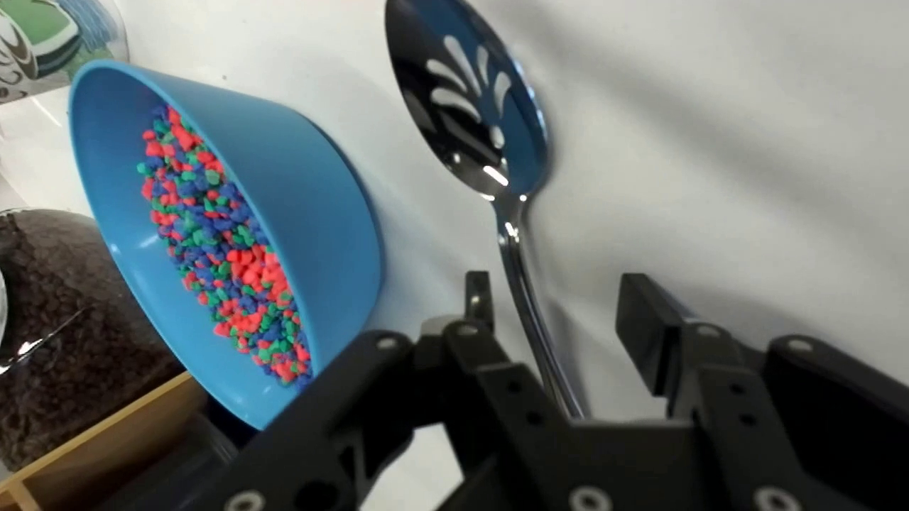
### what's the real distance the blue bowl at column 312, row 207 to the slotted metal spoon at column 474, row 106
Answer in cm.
7.0

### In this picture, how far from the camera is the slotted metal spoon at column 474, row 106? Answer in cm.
16.7

